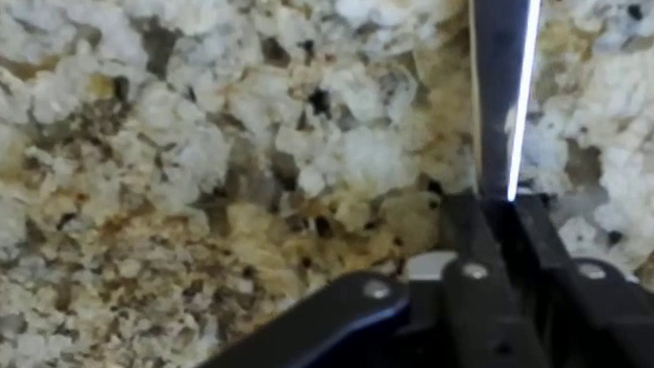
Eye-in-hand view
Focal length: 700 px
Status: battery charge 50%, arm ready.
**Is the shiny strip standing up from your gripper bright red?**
No, it's silver.

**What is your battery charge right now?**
50%.

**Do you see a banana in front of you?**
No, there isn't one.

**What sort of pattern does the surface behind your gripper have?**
A speckled, granite-like pattern.

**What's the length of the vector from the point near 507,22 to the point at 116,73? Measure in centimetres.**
9.0

